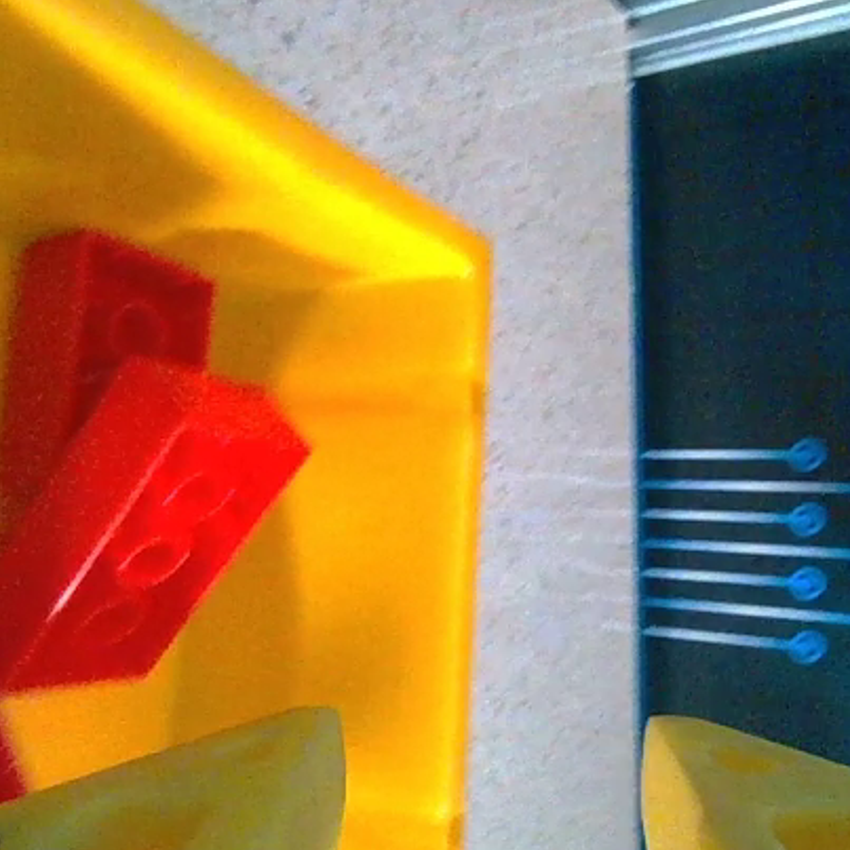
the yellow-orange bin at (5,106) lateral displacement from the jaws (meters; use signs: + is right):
-0.063
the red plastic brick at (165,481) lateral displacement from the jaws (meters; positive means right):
-0.055
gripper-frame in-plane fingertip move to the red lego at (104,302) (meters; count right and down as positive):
(-0.074, -0.028)
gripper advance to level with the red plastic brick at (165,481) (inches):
2.0
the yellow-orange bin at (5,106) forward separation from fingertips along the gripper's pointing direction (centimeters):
4.4
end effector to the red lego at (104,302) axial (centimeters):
8.3
